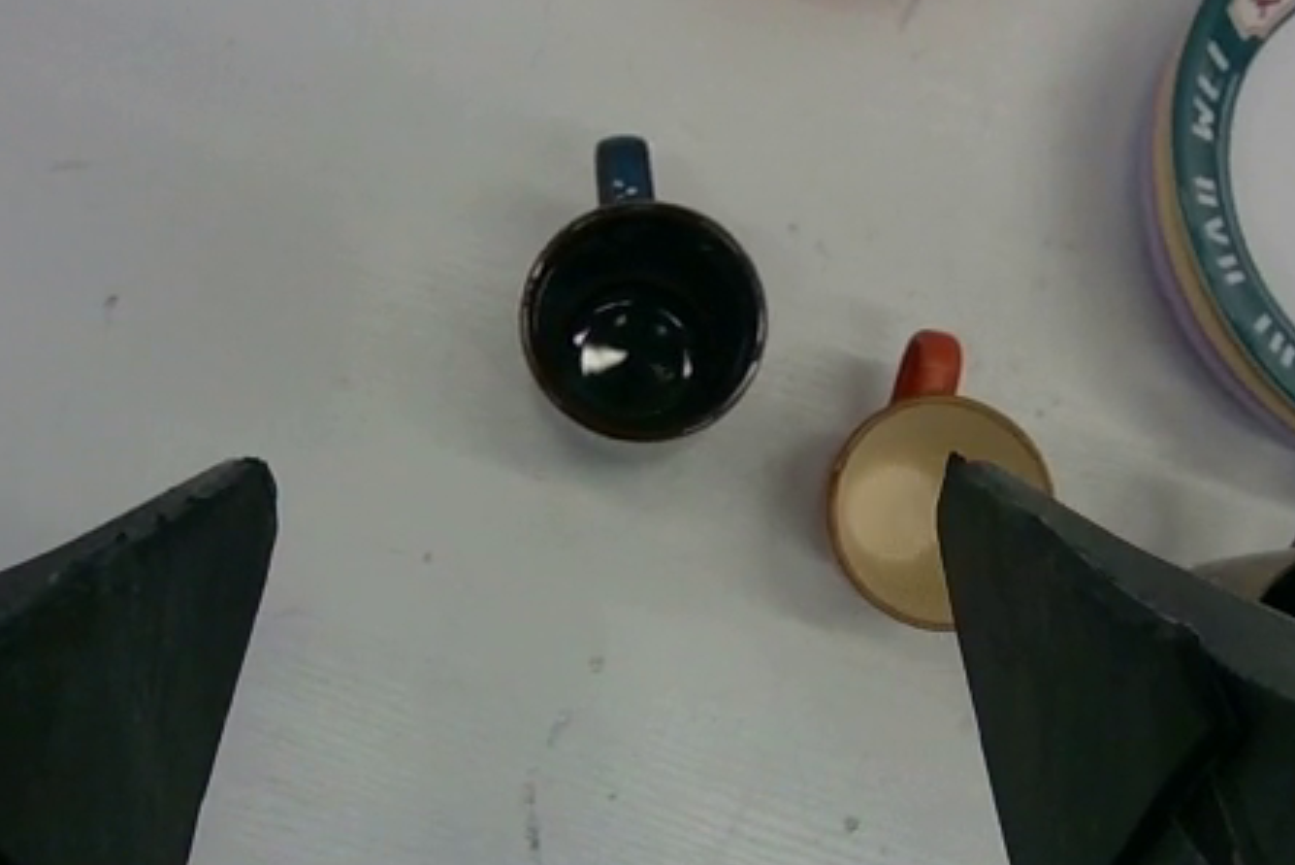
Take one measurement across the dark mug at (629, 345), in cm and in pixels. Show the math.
Physical size ≈ 6.2 cm
Edge pixels: (586, 427), (700, 214)
Size in the image = √((700 − 586)² + (427 − 214)²) = 242 px
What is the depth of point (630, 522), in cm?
35.8
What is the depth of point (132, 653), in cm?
11.0
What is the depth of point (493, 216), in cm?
37.3
